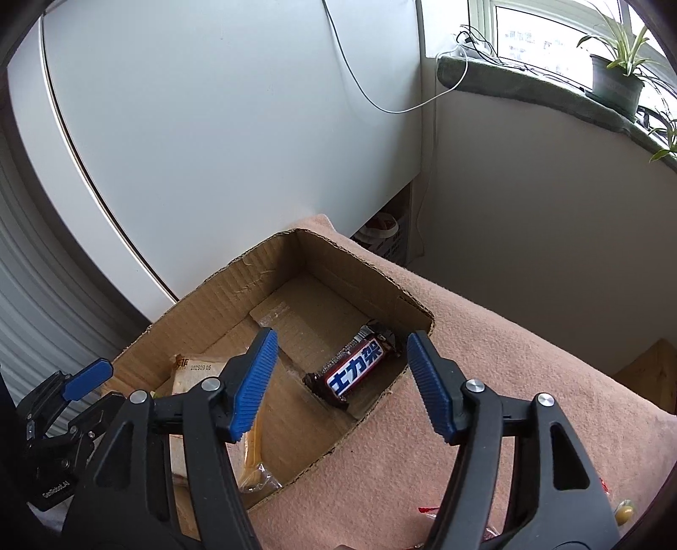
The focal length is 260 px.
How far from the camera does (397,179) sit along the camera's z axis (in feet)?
1.86

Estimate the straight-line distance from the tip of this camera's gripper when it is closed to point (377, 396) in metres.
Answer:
0.09

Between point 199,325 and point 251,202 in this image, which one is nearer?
point 199,325

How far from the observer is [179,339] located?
20.7cm

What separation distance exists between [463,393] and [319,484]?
0.505 feet

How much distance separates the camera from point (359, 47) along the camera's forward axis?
294mm

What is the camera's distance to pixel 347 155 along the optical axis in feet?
1.30

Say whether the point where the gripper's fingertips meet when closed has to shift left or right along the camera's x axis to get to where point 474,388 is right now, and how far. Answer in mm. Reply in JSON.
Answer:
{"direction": "right", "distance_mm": 43}

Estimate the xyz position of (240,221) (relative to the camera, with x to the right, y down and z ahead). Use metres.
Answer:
(-0.121, -0.056, 0.299)

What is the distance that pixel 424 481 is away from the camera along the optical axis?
137mm

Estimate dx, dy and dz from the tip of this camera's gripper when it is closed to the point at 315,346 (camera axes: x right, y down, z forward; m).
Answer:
(-0.022, 0.033, 0.093)

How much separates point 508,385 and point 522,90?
1.703 ft

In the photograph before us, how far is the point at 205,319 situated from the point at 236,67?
25.9cm

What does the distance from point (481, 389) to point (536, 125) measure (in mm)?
556

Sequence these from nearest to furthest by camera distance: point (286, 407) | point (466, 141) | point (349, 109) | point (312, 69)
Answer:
1. point (286, 407)
2. point (312, 69)
3. point (349, 109)
4. point (466, 141)

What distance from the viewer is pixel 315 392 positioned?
188 millimetres

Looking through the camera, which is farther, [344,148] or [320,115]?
[344,148]

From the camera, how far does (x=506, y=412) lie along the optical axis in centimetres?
6.2

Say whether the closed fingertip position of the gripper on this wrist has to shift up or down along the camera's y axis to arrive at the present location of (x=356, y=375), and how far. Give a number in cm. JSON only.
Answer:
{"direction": "down", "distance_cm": 4.2}

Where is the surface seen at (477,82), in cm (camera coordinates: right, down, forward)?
(28.3, -38.3, 38.2)

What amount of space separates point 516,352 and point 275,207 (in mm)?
326

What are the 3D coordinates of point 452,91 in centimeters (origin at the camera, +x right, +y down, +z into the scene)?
(24.6, -38.4, 43.5)

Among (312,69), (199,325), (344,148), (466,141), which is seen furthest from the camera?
(466,141)

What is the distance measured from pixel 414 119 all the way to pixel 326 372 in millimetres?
555

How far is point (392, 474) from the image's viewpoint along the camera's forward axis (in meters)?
0.14

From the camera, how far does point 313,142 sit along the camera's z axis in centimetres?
33.1
